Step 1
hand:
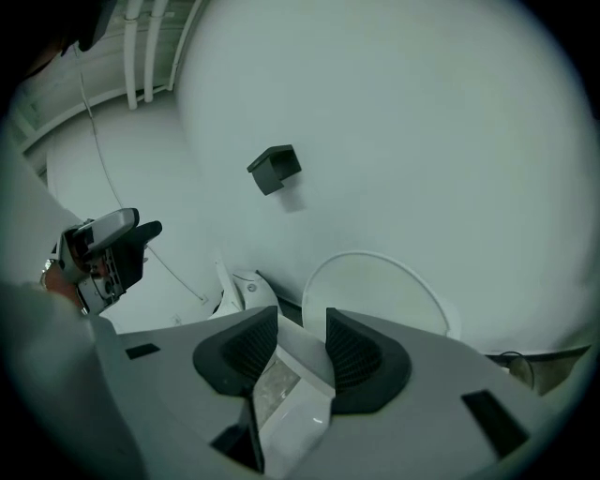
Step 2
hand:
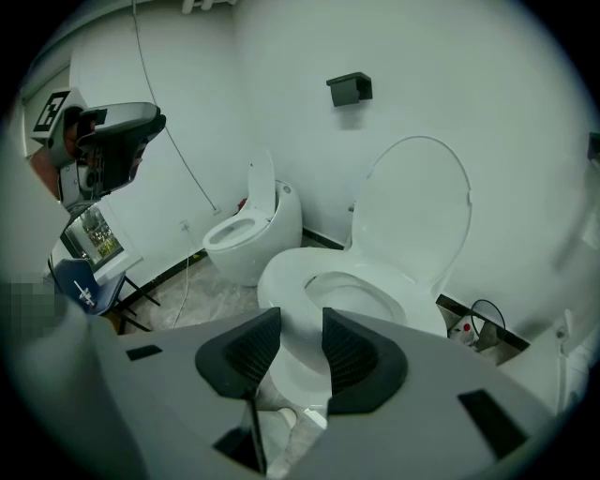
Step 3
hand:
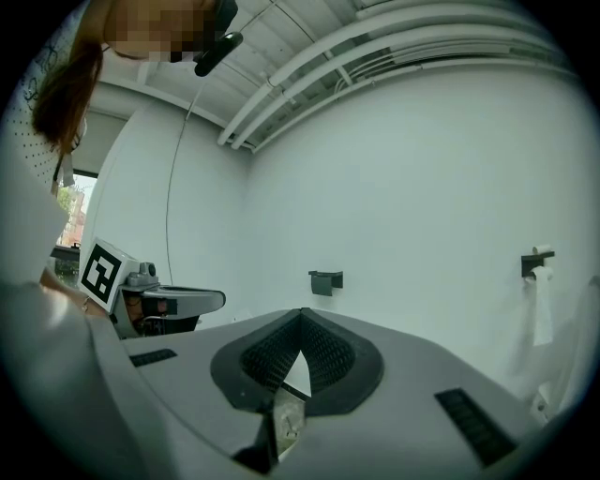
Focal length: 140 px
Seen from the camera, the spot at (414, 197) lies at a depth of 59 centimetres.
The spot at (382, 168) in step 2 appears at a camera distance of 36 centimetres.
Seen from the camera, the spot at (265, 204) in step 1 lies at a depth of 71 centimetres.
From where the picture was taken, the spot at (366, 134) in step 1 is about 30 centimetres away.
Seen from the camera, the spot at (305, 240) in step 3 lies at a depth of 98 centimetres.
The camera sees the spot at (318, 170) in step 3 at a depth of 99 centimetres.
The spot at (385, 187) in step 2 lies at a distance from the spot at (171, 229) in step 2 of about 155 centimetres.
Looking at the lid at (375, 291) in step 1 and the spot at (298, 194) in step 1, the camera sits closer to the lid at (375, 291) in step 1.
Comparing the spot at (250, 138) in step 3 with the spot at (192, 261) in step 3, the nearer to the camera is the spot at (192, 261) in step 3.
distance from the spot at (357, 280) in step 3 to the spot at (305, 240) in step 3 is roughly 44 centimetres
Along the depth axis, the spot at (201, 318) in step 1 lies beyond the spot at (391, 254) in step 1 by 70 centimetres.
